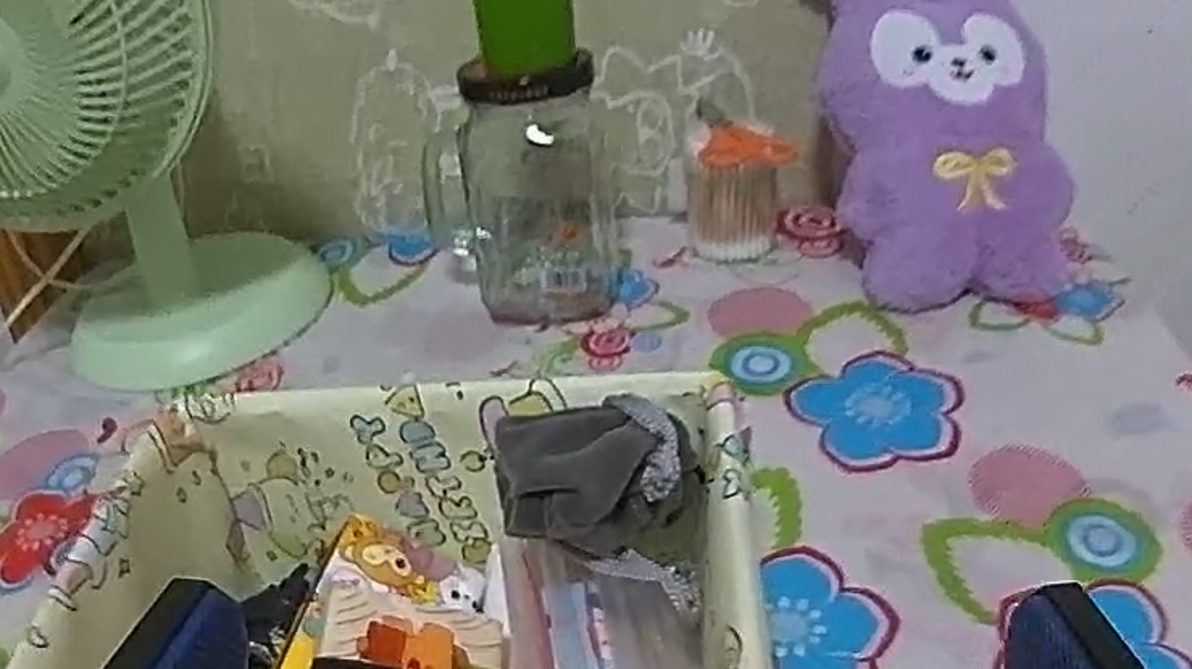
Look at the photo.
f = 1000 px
Of the grey bundled cloth at <591, 482> and the purple plush rabbit, the narrower object in reality is the grey bundled cloth.
Horizontal move in the image needed to bring the purple plush rabbit to the grey bundled cloth at <591, 482>: left.
The way the grey bundled cloth at <591, 482> must go, vertically in the frame, to land at the purple plush rabbit is up.
Compared with the grey bundled cloth at <591, 482>, the purple plush rabbit is, in distance from the camera, farther.
